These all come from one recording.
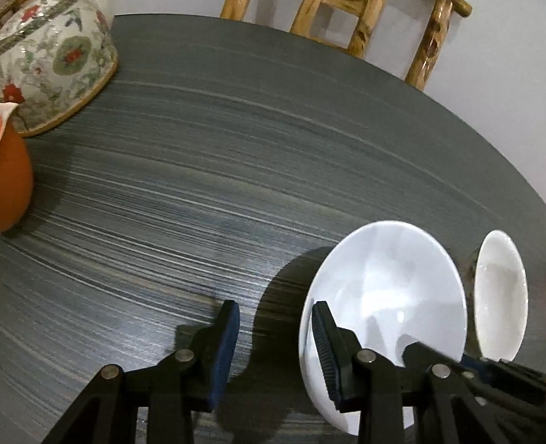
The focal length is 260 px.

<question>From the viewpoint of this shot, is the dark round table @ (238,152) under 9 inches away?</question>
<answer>Yep</answer>
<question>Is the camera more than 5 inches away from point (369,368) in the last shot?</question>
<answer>Nope</answer>
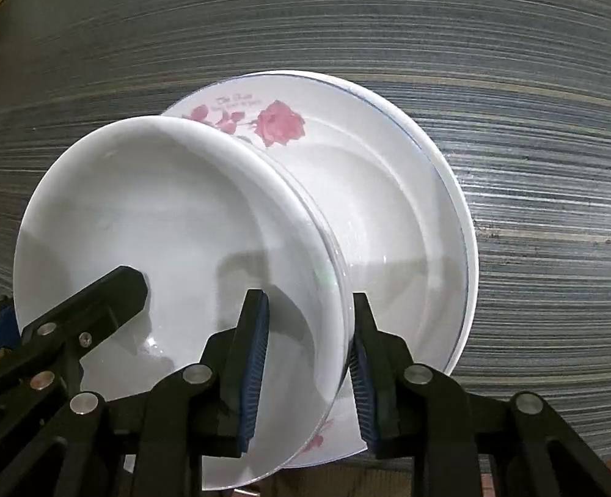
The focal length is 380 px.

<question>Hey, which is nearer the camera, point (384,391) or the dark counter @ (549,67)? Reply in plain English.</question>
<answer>Comparing point (384,391) and the dark counter @ (549,67), the smaller distance from the camera belongs to point (384,391).</answer>
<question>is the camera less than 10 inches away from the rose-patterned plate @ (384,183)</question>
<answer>Yep</answer>
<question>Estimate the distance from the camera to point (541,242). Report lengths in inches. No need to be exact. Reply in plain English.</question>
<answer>Point (541,242) sits 6 inches from the camera.</answer>
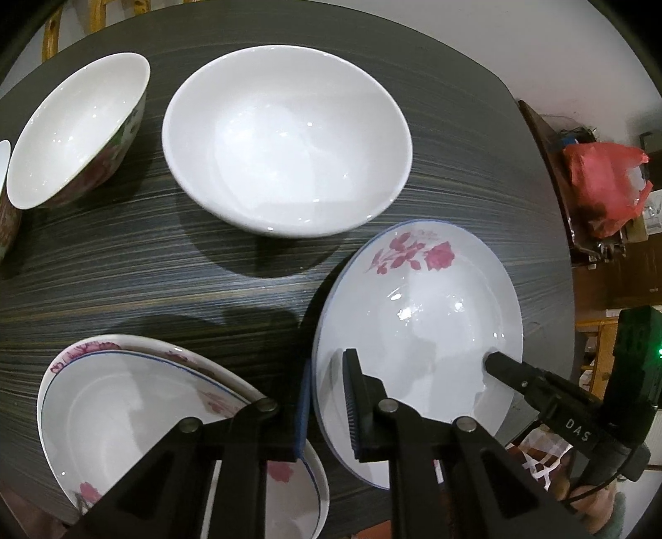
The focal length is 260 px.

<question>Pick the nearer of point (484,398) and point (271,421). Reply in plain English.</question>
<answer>In the comparison between point (484,398) and point (271,421), the closer to the camera is point (271,421).</answer>
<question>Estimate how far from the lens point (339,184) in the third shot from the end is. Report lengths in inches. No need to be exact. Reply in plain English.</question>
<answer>Along the camera's viewing axis, point (339,184) in the third shot from the end is 7 inches out.</answer>
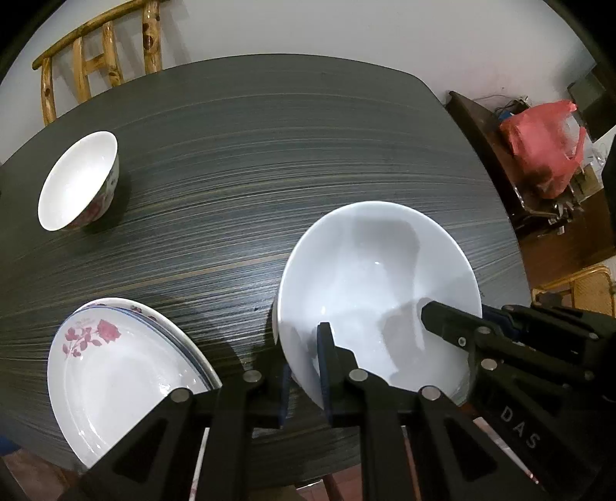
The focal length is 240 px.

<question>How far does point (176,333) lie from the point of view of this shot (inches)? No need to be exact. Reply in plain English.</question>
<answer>As far as I can tell, point (176,333) is 5 inches from the camera.</answer>
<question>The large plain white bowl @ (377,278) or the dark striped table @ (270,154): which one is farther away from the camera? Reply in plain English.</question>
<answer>Of the large plain white bowl @ (377,278) and the dark striped table @ (270,154), the one with the larger depth is the dark striped table.</answer>
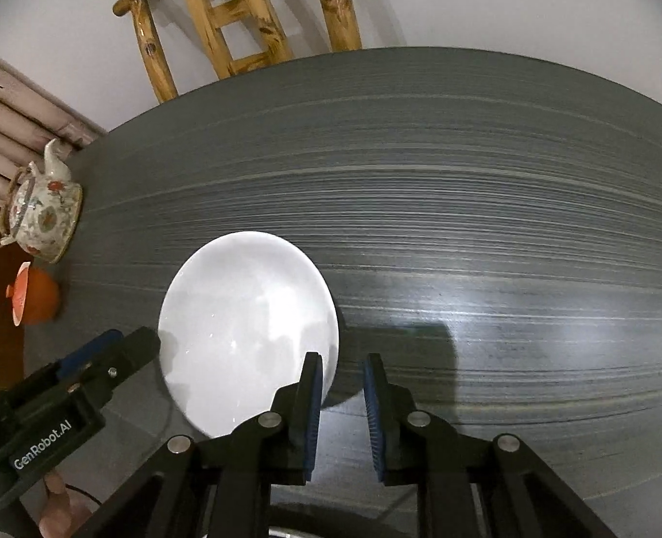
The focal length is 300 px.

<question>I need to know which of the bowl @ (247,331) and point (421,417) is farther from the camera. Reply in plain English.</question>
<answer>Between point (421,417) and the bowl @ (247,331), the one that lies farther from the camera is the bowl @ (247,331).</answer>
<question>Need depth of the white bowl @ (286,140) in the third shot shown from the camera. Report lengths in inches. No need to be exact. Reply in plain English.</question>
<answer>The white bowl @ (286,140) in the third shot shown is at a depth of 5 inches.</answer>
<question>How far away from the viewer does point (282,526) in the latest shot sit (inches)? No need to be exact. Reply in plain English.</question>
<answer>The camera depth at point (282,526) in the latest shot is 6 inches.</answer>
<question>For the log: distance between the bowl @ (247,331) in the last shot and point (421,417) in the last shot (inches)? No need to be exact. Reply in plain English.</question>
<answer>As the crow flies, the bowl @ (247,331) in the last shot to point (421,417) in the last shot is 4 inches.</answer>
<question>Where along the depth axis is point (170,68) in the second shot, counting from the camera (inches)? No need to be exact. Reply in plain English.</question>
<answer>Point (170,68) in the second shot is at a depth of 8 inches.</answer>
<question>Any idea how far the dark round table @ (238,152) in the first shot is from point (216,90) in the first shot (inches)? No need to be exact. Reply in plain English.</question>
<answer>The real-world distance between the dark round table @ (238,152) in the first shot and point (216,90) in the first shot is approximately 3 inches.</answer>
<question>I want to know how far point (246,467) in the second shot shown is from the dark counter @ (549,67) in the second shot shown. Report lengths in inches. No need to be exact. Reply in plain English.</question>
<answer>From point (246,467) in the second shot shown to the dark counter @ (549,67) in the second shot shown it is 9 inches.</answer>
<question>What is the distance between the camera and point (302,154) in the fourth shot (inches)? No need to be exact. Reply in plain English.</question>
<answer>From where the picture was taken, point (302,154) in the fourth shot is about 9 inches away.</answer>
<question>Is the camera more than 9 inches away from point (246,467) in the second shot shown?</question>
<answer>Nope</answer>
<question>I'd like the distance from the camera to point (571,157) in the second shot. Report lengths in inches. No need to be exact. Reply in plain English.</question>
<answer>The estimated depth of point (571,157) in the second shot from the camera is 6 inches.</answer>
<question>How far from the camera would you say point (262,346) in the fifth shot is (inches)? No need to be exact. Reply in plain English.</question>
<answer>Seen from the camera, point (262,346) in the fifth shot lies at a depth of 6 inches.</answer>
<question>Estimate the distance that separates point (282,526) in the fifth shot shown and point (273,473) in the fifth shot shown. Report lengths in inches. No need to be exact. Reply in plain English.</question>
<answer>distance from point (282,526) in the fifth shot shown to point (273,473) in the fifth shot shown is roughly 6 inches</answer>
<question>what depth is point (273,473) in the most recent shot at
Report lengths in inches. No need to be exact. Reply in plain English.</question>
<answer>The camera sees point (273,473) in the most recent shot at a depth of 2 inches.</answer>
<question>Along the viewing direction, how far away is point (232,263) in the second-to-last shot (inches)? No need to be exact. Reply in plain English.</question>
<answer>The z-distance from the camera to point (232,263) in the second-to-last shot is 7 inches.</answer>
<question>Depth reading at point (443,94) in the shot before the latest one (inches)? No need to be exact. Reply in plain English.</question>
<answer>The distance from the camera to point (443,94) in the shot before the latest one comes out to 22 inches.</answer>
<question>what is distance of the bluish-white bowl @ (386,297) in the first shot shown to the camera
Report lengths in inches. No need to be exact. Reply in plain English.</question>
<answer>Seen from the camera, the bluish-white bowl @ (386,297) in the first shot shown lies at a depth of 6 inches.</answer>
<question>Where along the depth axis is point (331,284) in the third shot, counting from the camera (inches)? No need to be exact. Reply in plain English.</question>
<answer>The camera depth at point (331,284) in the third shot is 6 inches.</answer>
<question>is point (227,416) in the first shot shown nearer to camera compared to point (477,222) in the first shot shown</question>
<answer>Yep</answer>
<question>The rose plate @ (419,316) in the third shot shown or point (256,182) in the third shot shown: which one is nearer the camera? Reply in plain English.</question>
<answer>The rose plate @ (419,316) in the third shot shown and point (256,182) in the third shot shown differ in depth, and the closer of them is point (256,182) in the third shot shown.</answer>
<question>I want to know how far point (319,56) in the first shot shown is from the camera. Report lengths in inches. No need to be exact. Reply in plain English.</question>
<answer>The z-distance from the camera to point (319,56) in the first shot shown is 9 inches.</answer>
